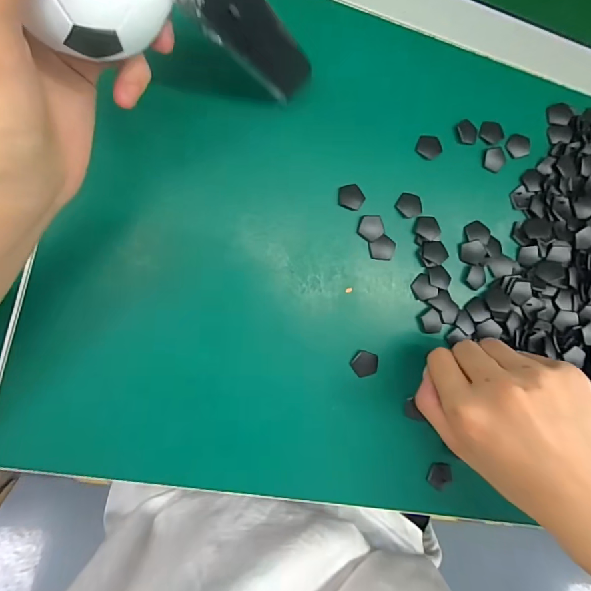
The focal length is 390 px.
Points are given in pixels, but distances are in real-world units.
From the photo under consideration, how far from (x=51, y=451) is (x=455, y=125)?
0.355 m

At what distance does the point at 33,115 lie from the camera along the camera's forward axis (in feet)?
0.448

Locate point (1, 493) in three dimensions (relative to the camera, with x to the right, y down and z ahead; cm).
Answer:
(-43.8, 29.0, 60.8)

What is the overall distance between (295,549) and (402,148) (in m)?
0.292

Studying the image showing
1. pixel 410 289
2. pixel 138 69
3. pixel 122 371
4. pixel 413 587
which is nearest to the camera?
pixel 138 69

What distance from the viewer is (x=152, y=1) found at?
0.134m

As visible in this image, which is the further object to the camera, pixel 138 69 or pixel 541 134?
pixel 541 134

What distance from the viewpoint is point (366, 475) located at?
0.293 meters

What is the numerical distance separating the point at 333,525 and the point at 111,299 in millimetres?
244

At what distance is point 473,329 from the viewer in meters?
0.293

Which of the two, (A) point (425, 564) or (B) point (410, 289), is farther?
(A) point (425, 564)

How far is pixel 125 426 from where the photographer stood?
0.856 feet

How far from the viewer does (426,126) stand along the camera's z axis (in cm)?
28.2

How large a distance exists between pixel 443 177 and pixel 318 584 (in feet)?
1.013

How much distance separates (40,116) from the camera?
141 mm

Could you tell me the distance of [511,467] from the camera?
21.5 centimetres

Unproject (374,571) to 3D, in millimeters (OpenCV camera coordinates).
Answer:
(62, 215, 329)

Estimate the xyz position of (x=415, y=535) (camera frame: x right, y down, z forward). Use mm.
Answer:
(129, 256, 446)

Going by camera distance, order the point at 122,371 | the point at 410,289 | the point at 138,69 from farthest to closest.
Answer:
the point at 410,289
the point at 122,371
the point at 138,69

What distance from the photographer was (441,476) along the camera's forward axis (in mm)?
297

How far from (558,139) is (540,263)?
10.3 centimetres

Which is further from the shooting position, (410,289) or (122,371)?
(410,289)

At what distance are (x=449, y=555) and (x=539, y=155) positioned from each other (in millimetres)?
509
